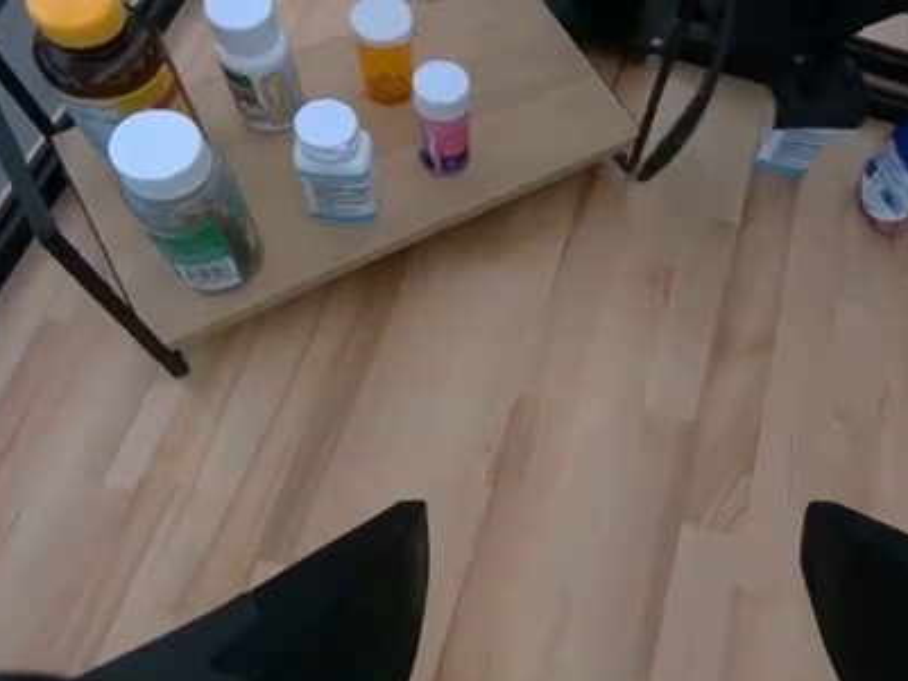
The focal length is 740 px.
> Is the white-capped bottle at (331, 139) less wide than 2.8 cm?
No
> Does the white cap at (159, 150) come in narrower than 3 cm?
No
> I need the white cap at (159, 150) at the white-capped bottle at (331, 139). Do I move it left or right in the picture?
Right
